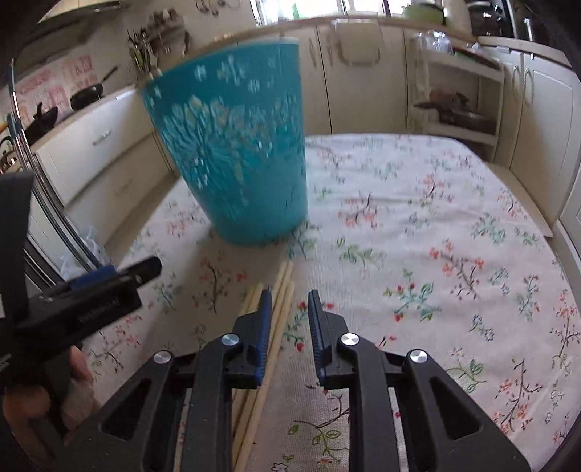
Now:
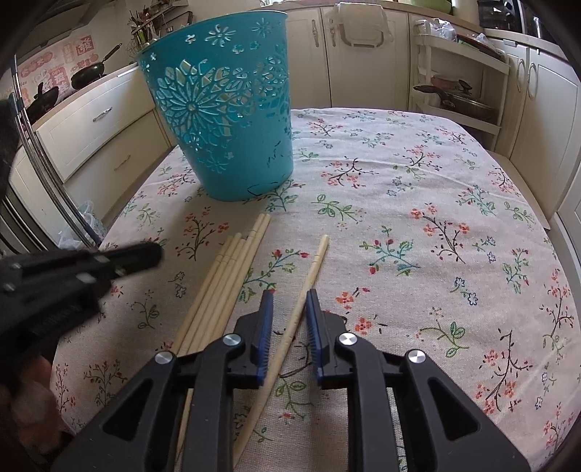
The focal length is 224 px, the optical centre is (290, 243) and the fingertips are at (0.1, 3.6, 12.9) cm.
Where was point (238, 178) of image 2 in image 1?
[253, 222]
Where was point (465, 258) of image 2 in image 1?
[481, 295]
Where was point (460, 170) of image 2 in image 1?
[471, 198]
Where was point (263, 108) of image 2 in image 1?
[280, 150]
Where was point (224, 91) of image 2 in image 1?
[240, 133]
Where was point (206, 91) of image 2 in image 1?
[220, 133]
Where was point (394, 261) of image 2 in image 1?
[417, 307]
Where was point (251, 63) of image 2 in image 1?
[267, 102]
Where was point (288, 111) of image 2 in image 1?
[304, 150]
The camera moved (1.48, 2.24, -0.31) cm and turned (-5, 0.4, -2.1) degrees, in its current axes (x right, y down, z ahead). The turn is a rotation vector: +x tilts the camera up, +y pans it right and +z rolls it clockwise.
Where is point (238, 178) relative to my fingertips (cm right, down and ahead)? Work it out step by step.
In image 1: (253, 222)
Lens distortion: too large to triangulate
Estimated depth: about 18.0 cm
Right of the camera: about -4.4 cm
Down from the camera: about -5.4 cm
From the fingertips = (right, down, depth) - fingertips = (-4.4, -5.4, 18.0) - (0.1, 3.6, 12.9) = (-4.5, -9.0, 5.1) cm
Would the fingertips close on that exact spot? no
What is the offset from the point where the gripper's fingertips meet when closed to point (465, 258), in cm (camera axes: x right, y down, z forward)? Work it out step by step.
In image 1: (481, 295)
Lens distortion: too large to triangulate
Estimated depth: about 12.4 cm
Right of the camera: about 12.5 cm
Down from the camera: about 1.1 cm
From the fingertips = (right, down, depth) - fingertips = (12.5, 1.1, 12.4) - (0.1, 3.6, 12.9) = (12.4, -2.5, -0.5) cm
Would the fingertips close on that exact spot? no
